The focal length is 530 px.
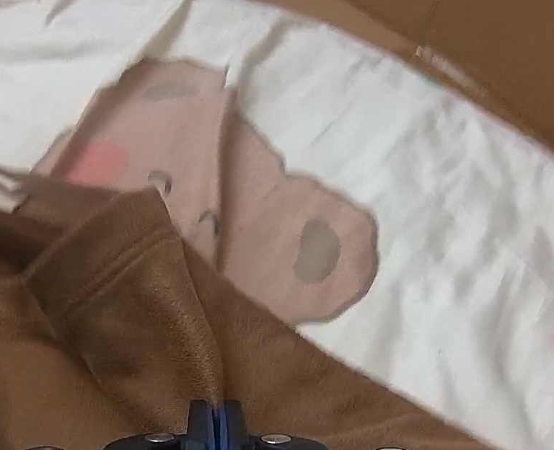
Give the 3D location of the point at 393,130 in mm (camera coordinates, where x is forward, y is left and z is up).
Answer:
(296, -66, 54)

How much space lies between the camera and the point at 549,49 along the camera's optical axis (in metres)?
0.303

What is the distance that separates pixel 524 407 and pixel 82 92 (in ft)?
0.926

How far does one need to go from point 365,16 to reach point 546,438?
1.132 feet

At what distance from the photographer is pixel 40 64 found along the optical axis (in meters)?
0.314

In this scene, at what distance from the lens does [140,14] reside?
351 millimetres

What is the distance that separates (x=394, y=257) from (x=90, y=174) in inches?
5.94

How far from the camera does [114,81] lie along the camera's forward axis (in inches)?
11.84

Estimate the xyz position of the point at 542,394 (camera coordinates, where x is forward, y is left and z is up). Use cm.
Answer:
(19.9, -11.4, -6.8)

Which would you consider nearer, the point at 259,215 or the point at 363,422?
the point at 363,422

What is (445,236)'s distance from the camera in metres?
0.250

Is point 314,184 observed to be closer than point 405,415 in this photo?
No

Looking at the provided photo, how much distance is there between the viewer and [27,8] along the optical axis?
1.135 feet

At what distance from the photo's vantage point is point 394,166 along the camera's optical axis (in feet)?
0.908

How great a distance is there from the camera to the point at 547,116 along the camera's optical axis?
12.86 inches

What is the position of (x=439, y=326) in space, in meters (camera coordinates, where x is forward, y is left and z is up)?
(0.218, -0.070, -0.041)

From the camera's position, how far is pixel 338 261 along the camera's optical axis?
0.235m

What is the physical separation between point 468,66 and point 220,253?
249 millimetres

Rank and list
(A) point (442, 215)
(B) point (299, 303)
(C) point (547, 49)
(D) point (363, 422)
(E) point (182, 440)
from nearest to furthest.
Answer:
(E) point (182, 440) < (D) point (363, 422) < (B) point (299, 303) < (A) point (442, 215) < (C) point (547, 49)

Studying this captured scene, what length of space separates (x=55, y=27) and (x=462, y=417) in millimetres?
348

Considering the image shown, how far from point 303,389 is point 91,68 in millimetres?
248

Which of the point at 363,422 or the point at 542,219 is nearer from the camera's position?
the point at 363,422

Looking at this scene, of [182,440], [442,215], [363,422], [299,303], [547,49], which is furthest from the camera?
[547,49]
